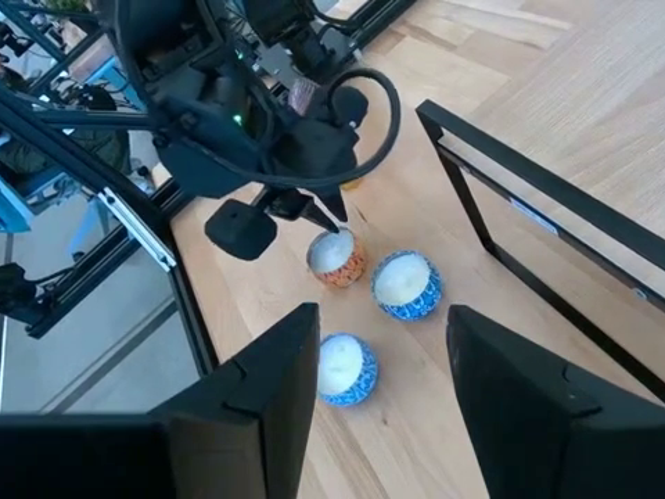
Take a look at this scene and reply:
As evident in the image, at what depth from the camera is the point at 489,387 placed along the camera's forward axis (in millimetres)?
81

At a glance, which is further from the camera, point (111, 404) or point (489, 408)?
point (111, 404)

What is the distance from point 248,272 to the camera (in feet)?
1.883

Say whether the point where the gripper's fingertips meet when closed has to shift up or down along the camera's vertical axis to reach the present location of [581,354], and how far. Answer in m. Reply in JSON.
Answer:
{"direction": "down", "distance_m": 0.061}

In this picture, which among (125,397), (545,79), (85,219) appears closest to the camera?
(545,79)

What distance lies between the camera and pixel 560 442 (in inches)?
2.38

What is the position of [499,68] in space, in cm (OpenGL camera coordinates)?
(20.1, 21.7, -53.2)

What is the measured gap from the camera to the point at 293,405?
7.8 centimetres

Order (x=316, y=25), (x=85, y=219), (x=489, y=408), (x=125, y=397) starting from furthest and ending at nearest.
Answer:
(x=85, y=219), (x=125, y=397), (x=316, y=25), (x=489, y=408)

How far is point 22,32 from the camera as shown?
1.743 meters

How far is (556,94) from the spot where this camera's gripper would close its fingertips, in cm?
24.6

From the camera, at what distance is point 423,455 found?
35.3 centimetres

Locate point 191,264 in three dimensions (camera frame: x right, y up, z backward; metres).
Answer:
(-0.200, -0.021, -0.648)

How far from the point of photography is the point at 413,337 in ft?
1.343

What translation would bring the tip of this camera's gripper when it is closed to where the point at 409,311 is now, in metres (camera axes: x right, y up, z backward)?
(0.054, -0.036, -0.286)

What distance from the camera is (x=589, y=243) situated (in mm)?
224

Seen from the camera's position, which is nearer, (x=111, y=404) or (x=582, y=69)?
(x=582, y=69)

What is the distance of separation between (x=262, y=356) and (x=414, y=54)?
2.110 feet

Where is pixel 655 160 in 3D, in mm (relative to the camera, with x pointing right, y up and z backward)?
(169, 47, -227)

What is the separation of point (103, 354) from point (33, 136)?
5.798 ft

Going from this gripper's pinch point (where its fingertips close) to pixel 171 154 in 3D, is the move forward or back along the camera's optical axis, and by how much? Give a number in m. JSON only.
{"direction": "forward", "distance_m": 0.192}

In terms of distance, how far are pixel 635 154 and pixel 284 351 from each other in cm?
24.2

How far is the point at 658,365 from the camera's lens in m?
0.303

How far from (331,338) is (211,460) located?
0.378 metres

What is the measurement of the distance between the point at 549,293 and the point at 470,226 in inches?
4.07

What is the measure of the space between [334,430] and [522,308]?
0.196 m

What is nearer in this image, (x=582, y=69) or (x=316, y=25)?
(x=582, y=69)
